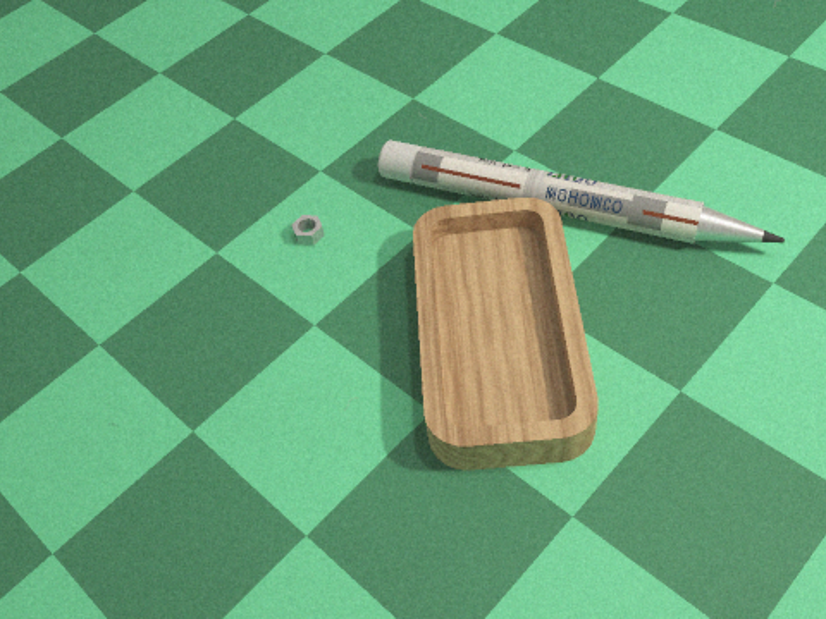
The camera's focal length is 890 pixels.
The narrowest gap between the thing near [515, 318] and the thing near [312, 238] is 35 millimetres.
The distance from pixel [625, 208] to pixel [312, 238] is 105 millimetres.
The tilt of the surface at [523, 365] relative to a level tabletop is 0 degrees.
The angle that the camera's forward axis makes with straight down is 38 degrees.
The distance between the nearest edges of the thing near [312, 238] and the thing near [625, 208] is 28 millimetres.
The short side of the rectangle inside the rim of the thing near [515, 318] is 36 millimetres.
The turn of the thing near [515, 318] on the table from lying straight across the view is 87 degrees.
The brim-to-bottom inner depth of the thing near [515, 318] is 8 millimetres.
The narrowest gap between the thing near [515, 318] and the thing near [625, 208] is 4 millimetres.
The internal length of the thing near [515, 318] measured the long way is 79 millimetres.
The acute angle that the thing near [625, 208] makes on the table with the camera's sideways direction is 23 degrees.
